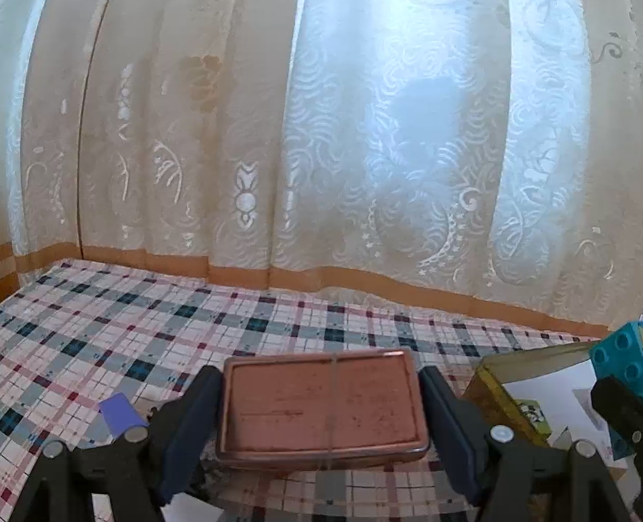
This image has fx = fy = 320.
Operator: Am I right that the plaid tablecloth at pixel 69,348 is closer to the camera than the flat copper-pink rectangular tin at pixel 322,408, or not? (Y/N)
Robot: N
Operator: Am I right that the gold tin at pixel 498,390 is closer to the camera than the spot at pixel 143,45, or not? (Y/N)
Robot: Y
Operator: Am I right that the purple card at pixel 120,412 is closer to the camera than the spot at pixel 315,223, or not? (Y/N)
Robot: Y
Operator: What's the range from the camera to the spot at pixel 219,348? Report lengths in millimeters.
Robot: 283
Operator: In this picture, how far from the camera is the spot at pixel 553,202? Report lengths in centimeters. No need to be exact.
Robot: 34
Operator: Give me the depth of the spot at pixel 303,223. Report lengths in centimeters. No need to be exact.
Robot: 38
